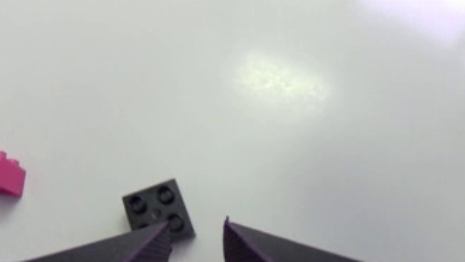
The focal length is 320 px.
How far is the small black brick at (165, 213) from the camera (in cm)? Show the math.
Real span ~ 3.1 cm
Endpoints: (131, 226), (185, 207)
Apparent span = sqrt((185 - 131)**2 + (226 - 207)**2) = 57 px
Distance = focal length * real span / apparent span = 320 * 3.1 / 57 = 17.4 cm
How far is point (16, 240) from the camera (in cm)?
18.3
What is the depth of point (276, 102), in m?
0.205
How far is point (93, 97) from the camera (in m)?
0.218
